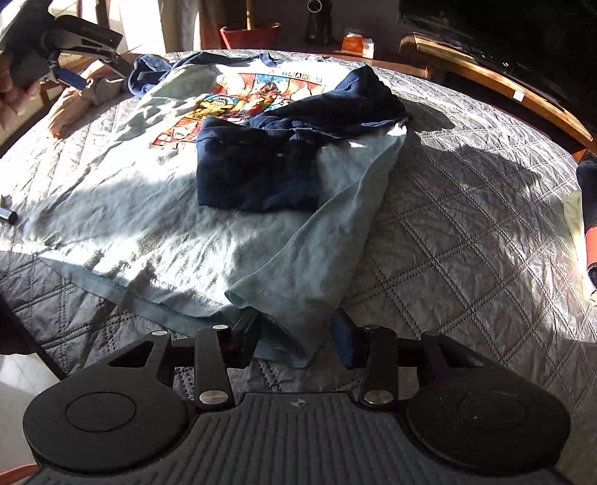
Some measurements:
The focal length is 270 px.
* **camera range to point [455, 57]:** 26.4 inches
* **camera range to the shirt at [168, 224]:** 8.6 inches
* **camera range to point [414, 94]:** 15.5 inches
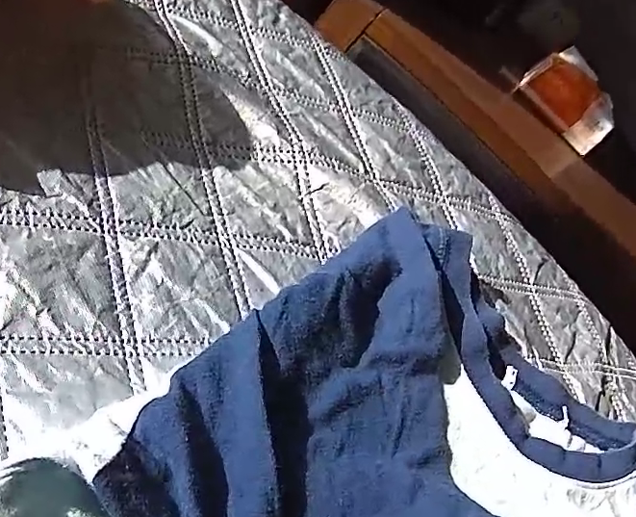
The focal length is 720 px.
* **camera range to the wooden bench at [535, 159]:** 34.1 inches
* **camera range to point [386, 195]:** 14.4 inches
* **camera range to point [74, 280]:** 9.3 inches
